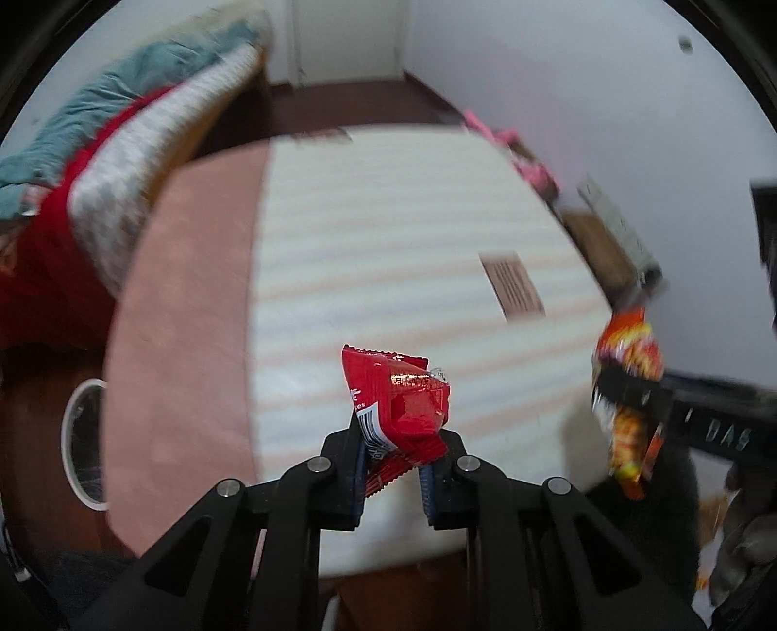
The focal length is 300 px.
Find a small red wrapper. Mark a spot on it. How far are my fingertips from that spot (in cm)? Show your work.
Where the fingertips would meet: pixel (390, 407), depth: about 13.1 cm
Small red wrapper: pixel (400, 404), depth: about 7.7 cm
Forward = object depth - fingertip depth = 7.7 - 13.1 = -5.4 cm
Right of the fingertips: about 0.3 cm
Down from the fingertips: about -1.5 cm
Total distance = sqrt(forward^2 + right^2 + down^2) = sqrt((-5.4)^2 + 0.3^2 + (-1.5)^2) = 5.6 cm
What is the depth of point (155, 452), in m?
0.184
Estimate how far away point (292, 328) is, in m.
0.249
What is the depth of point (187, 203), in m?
0.327
